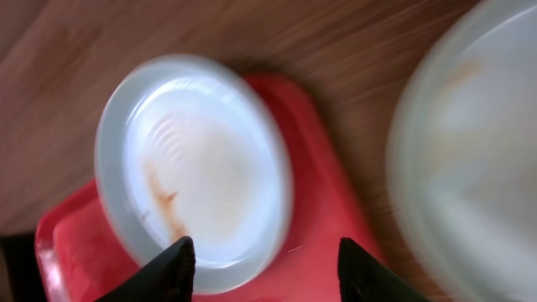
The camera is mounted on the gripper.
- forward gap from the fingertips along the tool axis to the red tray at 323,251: 7.3cm.
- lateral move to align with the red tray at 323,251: Right: 4.0cm.
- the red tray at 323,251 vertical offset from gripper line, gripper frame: Down: 7.3cm.
